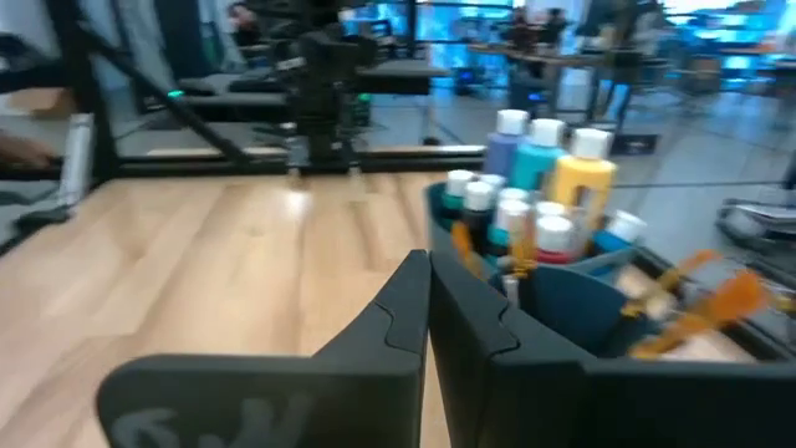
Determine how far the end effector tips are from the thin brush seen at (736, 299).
The gap is 10.9 cm.
